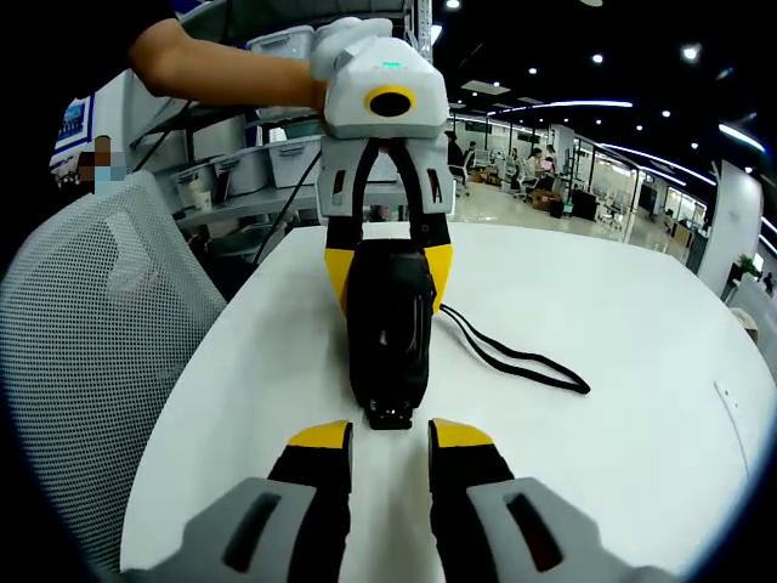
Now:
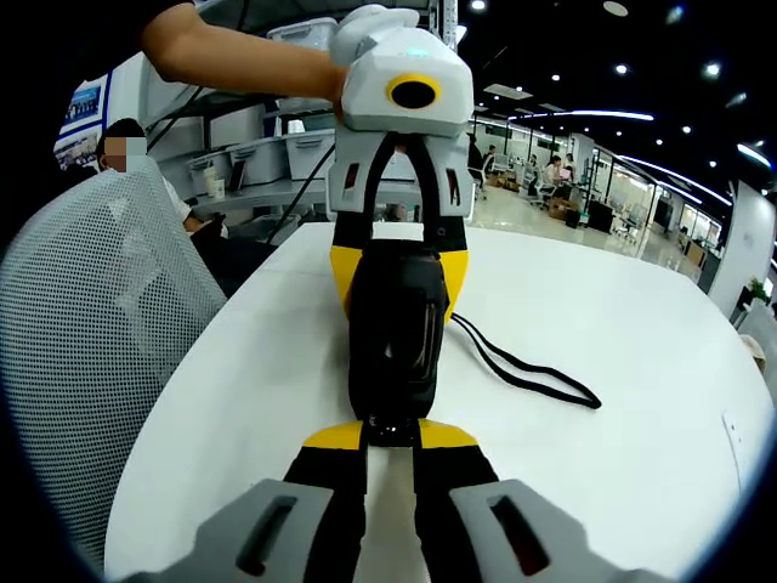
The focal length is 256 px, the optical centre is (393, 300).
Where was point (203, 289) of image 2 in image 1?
[204, 294]
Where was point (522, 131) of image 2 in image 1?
[502, 126]
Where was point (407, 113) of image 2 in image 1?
[386, 120]
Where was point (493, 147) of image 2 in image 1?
[473, 143]
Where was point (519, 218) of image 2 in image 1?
[503, 211]
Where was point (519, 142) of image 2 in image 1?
[499, 137]
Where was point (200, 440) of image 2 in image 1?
[210, 440]
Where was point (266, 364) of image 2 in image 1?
[268, 364]
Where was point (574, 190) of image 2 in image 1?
[557, 180]
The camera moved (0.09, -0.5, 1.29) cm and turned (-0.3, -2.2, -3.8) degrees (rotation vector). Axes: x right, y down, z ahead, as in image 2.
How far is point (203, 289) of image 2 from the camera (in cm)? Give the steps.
In image 1: (204, 294)
Lens distortion: too large to triangulate
Depth by eye ≈ 21.3 cm
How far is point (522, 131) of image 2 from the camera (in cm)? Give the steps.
In image 1: (502, 126)
Lens distortion: too large to triangulate
Depth by eye ≈ 459.1 cm
